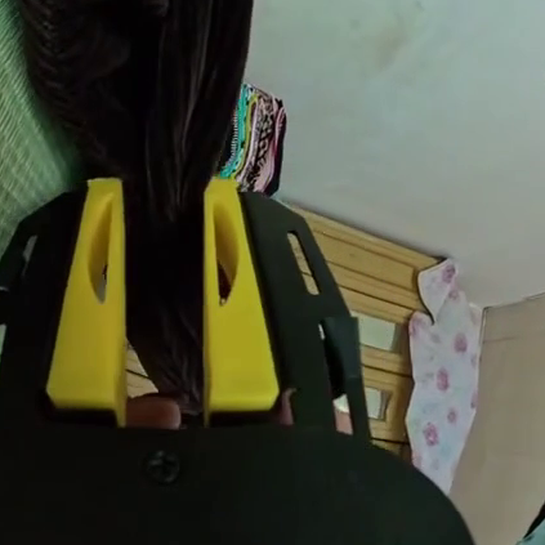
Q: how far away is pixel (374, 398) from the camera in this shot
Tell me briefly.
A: 2189 millimetres.
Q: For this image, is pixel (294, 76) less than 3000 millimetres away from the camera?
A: yes
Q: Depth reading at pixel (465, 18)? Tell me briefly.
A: 829 millimetres.
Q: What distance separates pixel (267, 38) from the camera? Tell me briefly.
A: Looks like 1030 millimetres.
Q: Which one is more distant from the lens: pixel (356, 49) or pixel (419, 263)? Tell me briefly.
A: Farther: pixel (419, 263)
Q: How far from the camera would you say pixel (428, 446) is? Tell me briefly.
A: Somewhere near 1997 millimetres.
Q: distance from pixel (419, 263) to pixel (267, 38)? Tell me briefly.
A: About 1811 millimetres apart.
